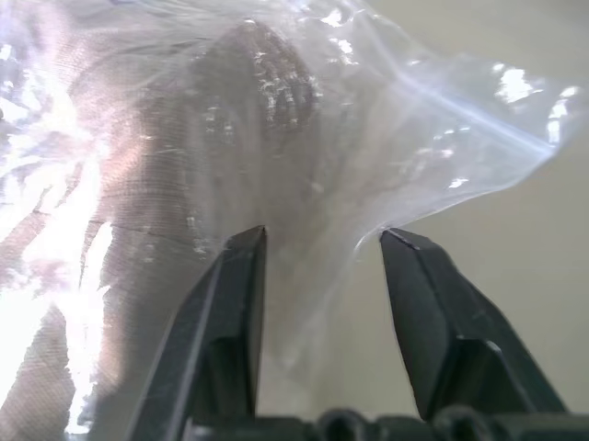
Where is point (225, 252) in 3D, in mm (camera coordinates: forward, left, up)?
(78, 15, -6)

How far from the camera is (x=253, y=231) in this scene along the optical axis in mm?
83

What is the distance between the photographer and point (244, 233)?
0.270ft

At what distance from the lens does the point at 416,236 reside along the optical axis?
0.091 m

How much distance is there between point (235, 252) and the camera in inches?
3.07

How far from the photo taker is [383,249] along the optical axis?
0.099 meters

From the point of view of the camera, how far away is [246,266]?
0.074m

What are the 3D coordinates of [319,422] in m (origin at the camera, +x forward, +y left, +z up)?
(0.060, -0.004, -0.033)

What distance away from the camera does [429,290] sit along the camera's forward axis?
0.233ft

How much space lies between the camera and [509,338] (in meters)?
0.064

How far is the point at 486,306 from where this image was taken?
67 millimetres

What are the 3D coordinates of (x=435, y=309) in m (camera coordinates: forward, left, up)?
(0.068, -0.027, -0.016)
